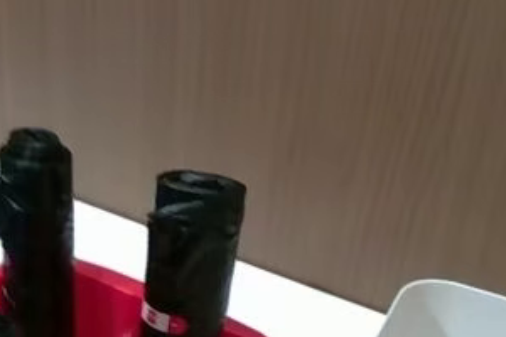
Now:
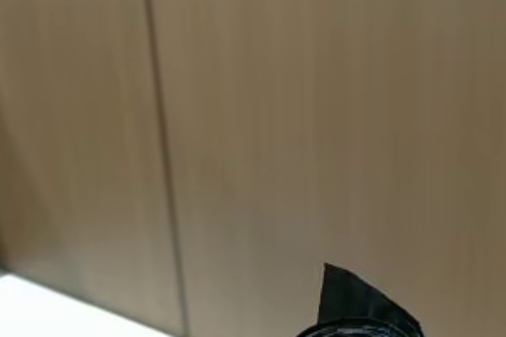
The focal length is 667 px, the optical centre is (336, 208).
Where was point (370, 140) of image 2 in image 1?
out of view
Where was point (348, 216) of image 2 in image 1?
[175, 16]
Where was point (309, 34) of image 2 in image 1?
out of view
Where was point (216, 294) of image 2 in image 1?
[23, 108]
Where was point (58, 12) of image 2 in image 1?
out of view
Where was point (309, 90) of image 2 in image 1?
out of view
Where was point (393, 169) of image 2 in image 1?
out of view
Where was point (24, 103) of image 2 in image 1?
out of view
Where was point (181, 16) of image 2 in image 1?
out of view
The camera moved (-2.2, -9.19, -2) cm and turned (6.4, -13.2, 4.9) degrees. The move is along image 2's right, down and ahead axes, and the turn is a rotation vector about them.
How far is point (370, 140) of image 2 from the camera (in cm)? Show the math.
Match in image 1: out of view, so can't triangulate
Estimated depth ~ 53.2 cm
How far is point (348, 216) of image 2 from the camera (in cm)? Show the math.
Match in image 1: (175, 16)
Lens distortion: small
Corrected for the turn = (175, 16) rotated by (-6.4, 13.2, -4.9) degrees = (322, 106)
Shift in y = 106 - 216 = -110 px
Pixels from centre = 106 - 208 = -102 px
Depth = (focal length * move down - pixels from centre * move ahead) / shift = (667 * (-9.19) - (-102) * (-2)) / (-110) = (-6129.73 - 204) / (-110) = -6333.73 / (-110) = 57.6 cm
